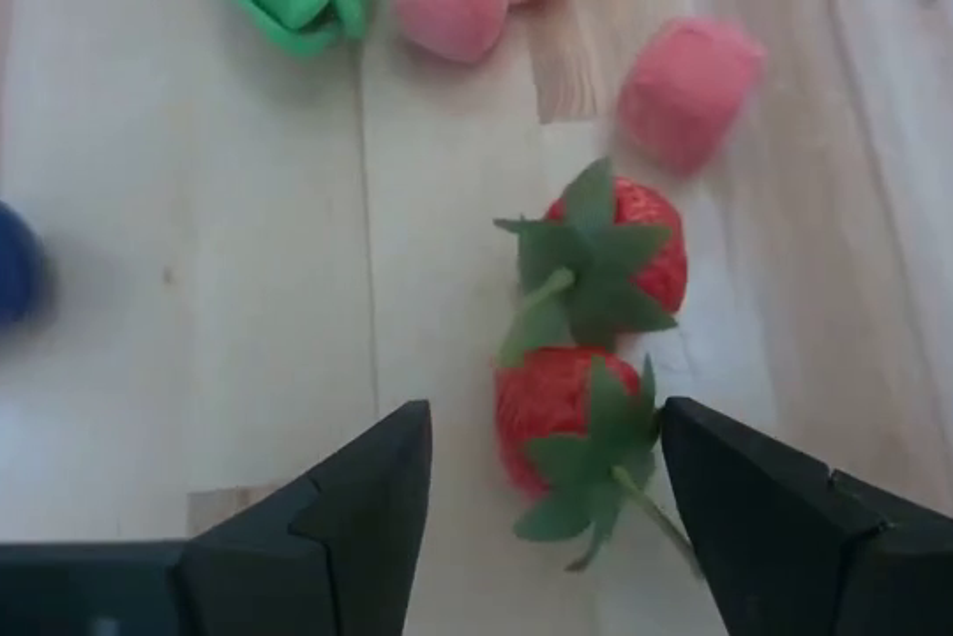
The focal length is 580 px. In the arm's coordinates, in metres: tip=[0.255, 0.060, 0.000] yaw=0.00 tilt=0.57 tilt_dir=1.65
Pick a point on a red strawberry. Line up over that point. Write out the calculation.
Red strawberry: pixel (546, 386)
Going straight down, the gripper lands at: (550, 419)
Error right in the image ~ -0.001 m
Error up in the image ~ 0.006 m
Image right, in the arm's axes = (cos(yaw), sin(yaw)) = (cos(0.00), sin(0.00)) = (1.000, 0.000)
Image up, in the arm's axes = (-sin(yaw), cos(yaw)) = (0.000, 1.000)
Move = error right * image right + error up * image up = -0.001 * (1.000, 0.000) + 0.006 * (0.000, 1.000) = (-0.001, 0.006) m
New position = tip + move = (0.255, 0.060) + (-0.001, 0.006) = (0.254, 0.066) m
Length of the move = sqrt((-0.001)**2 + 0.006**2) = 0.006 m
Lined up already (within 0.02 m)? 0.006 < 0.02, so yes
